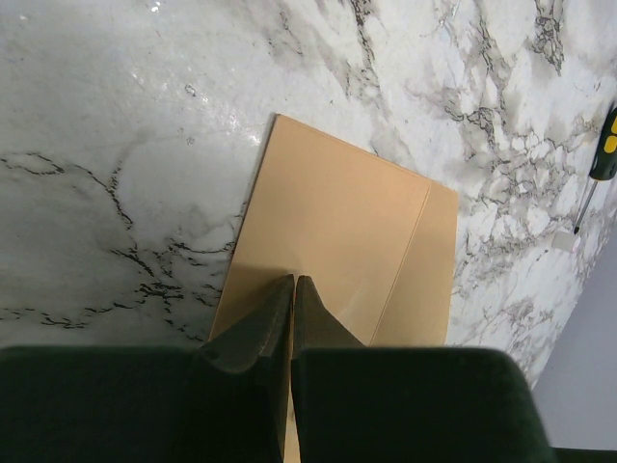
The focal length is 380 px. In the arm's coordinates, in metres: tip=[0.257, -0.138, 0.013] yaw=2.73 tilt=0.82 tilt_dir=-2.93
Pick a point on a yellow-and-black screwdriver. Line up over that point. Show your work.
Yellow-and-black screwdriver: at (599, 174)
Where the gripper would land: (286, 278)
Gap right in the picture ~ 0.423 m
Gap up in the picture ~ -0.031 m, after correcting for the viewing angle (in raw pixels, the point is above the landing spot)
Picture right, in the arm's axes = (cos(yaw), sin(yaw)) = (cos(2.73), sin(2.73)) = (-0.916, 0.400)
Picture up, in the arm's axes = (-sin(yaw), cos(yaw)) = (-0.400, -0.916)
Move = gap right * picture right + gap up * picture up = 0.423 * (-0.916, 0.400) + (-0.031) * (-0.400, -0.916) = (-0.375, 0.198) m
New position = tip + move = (0.257, -0.138) + (-0.375, 0.198) = (-0.118, 0.060) m
Distance to move = sqrt((-0.375)**2 + 0.198**2) = 0.424 m
Lined up before the move (within 0.02 m)? 0.424 >= 0.02, so no
